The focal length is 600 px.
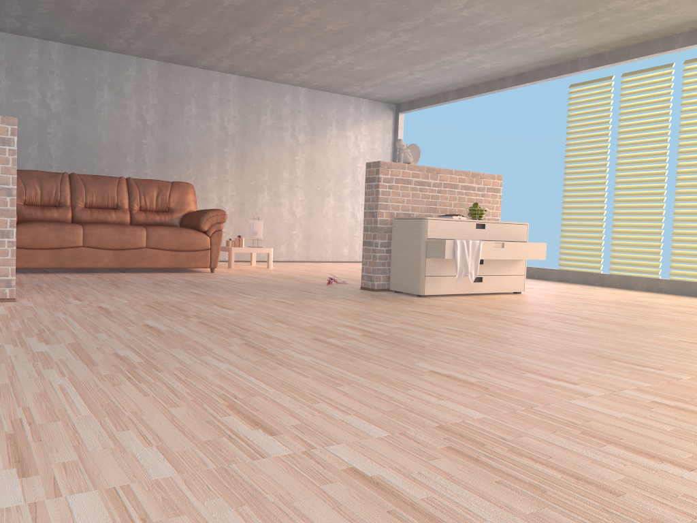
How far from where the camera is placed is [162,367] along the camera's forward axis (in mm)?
2053

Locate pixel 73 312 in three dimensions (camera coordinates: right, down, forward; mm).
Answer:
(-1443, 270, 3171)

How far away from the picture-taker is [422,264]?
458cm

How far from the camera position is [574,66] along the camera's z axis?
669cm

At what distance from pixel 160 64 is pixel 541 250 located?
516 centimetres

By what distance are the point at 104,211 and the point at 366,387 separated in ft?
16.5

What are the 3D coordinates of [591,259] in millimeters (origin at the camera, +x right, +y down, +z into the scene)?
(2638, -18, 6543)

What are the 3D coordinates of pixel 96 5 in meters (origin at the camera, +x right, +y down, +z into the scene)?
(-2.33, -2.37, 5.59)

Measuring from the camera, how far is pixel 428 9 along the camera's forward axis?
5.36 meters

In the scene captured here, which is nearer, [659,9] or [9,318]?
[9,318]

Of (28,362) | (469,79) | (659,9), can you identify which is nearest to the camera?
(28,362)

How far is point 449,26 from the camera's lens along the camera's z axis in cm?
576

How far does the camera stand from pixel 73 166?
6.97 metres

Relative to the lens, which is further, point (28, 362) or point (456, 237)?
point (456, 237)

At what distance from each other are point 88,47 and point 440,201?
4.59m

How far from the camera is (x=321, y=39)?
20.8ft

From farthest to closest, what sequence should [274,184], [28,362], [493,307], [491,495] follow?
[274,184], [493,307], [28,362], [491,495]

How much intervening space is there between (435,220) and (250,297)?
4.98ft

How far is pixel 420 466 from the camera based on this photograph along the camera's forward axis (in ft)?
4.18

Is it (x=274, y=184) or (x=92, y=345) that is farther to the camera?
(x=274, y=184)

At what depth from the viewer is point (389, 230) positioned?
16.2 feet

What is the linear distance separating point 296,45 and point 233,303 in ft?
12.4

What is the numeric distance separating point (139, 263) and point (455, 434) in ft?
15.8
